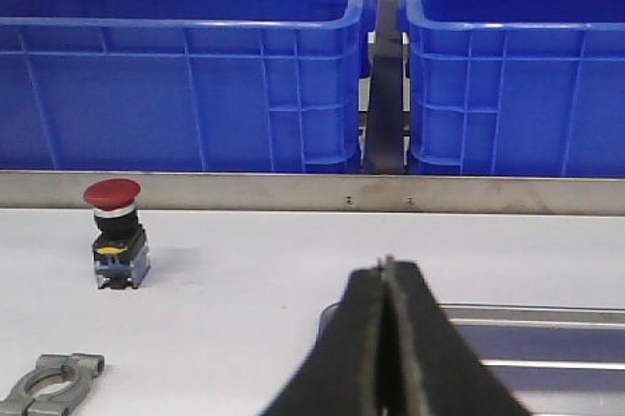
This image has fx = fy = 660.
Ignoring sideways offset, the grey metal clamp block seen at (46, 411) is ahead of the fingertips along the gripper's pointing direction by 7.3 in.
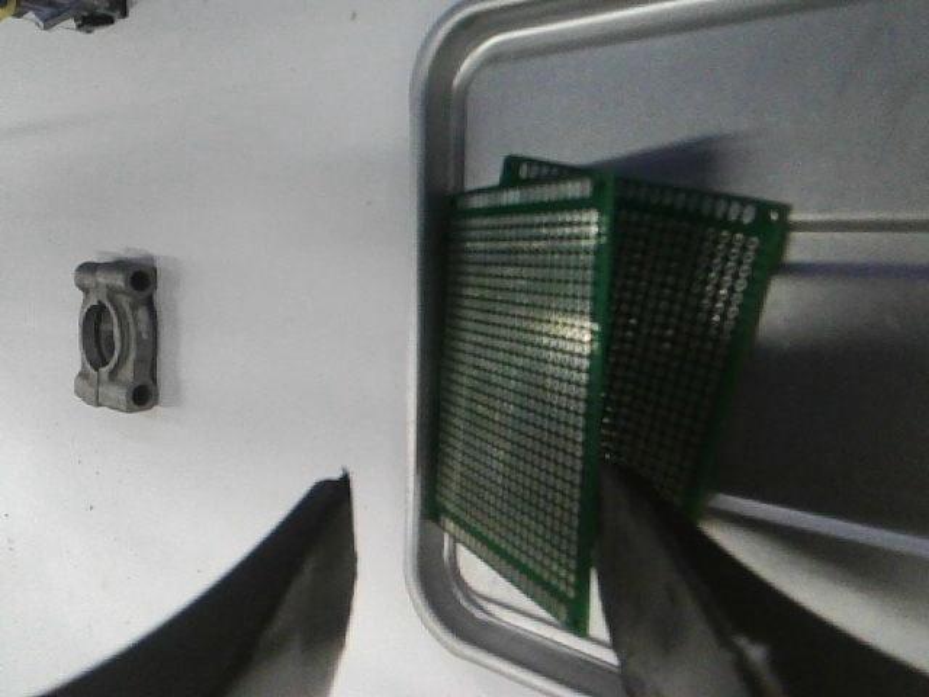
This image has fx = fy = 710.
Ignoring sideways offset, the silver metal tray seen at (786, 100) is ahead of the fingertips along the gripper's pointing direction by 1.2 in.
